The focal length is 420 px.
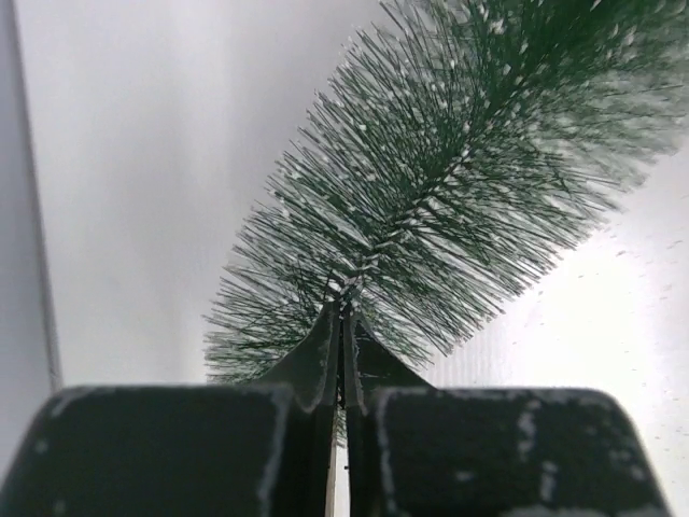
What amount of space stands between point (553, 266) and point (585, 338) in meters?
0.047

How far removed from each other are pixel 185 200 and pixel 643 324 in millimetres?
285

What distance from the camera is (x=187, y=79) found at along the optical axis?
0.259 m

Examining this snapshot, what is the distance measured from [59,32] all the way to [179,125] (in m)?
0.098

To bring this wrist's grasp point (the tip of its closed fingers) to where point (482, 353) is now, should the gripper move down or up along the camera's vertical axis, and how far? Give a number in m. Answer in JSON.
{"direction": "down", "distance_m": 0.041}

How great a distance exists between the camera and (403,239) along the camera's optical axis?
15.9 cm

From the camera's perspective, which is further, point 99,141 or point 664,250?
point 99,141

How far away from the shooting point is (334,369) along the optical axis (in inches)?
3.41

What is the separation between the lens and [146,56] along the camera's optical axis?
0.853ft

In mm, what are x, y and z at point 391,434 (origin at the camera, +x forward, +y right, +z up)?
(32, 3, -14)

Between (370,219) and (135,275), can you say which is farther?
(135,275)

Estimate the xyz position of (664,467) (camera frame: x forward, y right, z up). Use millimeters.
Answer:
(245, 187, -126)

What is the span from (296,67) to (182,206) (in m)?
0.111

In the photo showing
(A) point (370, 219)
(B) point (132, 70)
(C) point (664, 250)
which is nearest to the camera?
(A) point (370, 219)

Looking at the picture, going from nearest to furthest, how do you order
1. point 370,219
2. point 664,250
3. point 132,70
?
point 370,219 → point 664,250 → point 132,70

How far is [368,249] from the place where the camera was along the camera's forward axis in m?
0.158

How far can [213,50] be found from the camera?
0.257 metres

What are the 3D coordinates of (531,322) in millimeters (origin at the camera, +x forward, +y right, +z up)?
(246, 107, -39)

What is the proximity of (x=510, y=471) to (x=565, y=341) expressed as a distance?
24.7 centimetres

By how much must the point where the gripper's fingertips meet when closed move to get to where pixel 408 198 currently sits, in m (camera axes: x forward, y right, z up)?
(0.006, 0.024, 0.039)

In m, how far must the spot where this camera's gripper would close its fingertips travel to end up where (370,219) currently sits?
0.034

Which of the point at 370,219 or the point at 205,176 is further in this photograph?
the point at 205,176

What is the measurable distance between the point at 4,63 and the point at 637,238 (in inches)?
16.11

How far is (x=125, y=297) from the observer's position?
0.267m

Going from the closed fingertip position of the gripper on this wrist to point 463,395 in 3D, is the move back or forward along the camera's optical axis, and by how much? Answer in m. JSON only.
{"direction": "back", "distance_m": 0.116}

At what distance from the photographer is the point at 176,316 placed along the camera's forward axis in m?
0.265

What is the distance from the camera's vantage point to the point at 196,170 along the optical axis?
0.261 meters
